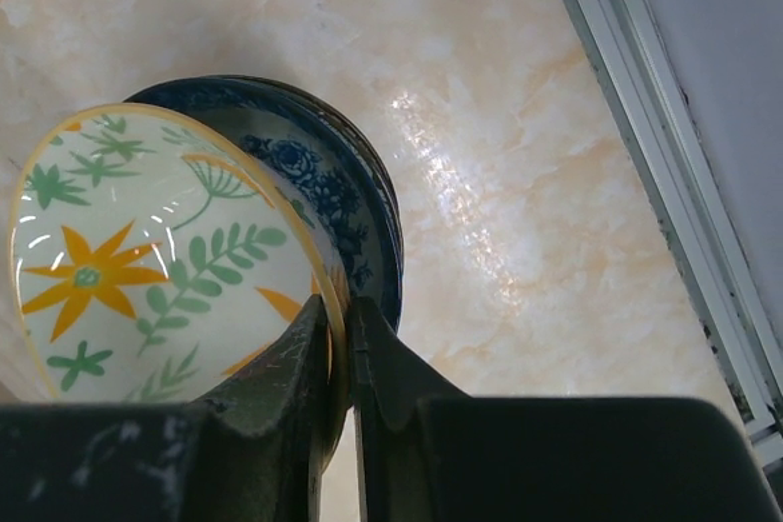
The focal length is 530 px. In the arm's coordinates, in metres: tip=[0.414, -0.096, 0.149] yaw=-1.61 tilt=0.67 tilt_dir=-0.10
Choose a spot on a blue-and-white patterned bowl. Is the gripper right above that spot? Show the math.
Blue-and-white patterned bowl: at (329, 174)
Going straight down, the gripper lands at: (342, 302)
Gap right in the image ~ -0.003 m
Gap up in the image ~ 0.036 m
Image right, in the arm's axes = (cos(yaw), sin(yaw)) = (cos(-1.61), sin(-1.61)) = (-0.039, -0.999)
Image up, in the arm's axes = (-sin(yaw), cos(yaw)) = (0.999, -0.039)
Move = gap right * image right + gap up * image up = -0.003 * (-0.039, -0.999) + 0.036 * (0.999, -0.039) = (0.036, 0.002) m
Target = tip + move = (0.414, -0.096) + (0.036, 0.002) = (0.450, -0.094) m
Distance to move = sqrt(0.036**2 + 0.002**2) = 0.036 m
Lined up (within 0.02 m)? 0.036 >= 0.02, so no
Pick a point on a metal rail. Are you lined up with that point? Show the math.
Metal rail: at (648, 107)
Going straight down, the gripper lands at: (342, 302)
Gap right in the image ~ 0.168 m
Gap up in the image ~ 0.060 m
Image right, in the arm's axes = (cos(yaw), sin(yaw)) = (cos(-1.61), sin(-1.61)) = (-0.039, -0.999)
Image up, in the arm's axes = (-sin(yaw), cos(yaw)) = (0.999, -0.039)
Move = gap right * image right + gap up * image up = 0.168 * (-0.039, -0.999) + 0.060 * (0.999, -0.039) = (0.053, -0.170) m
Target = tip + move = (0.414, -0.096) + (0.053, -0.170) = (0.467, -0.266) m
Distance to move = sqrt(0.053**2 + (-0.170)**2) = 0.178 m
Lined up (within 0.02 m)? 0.178 >= 0.02, so no
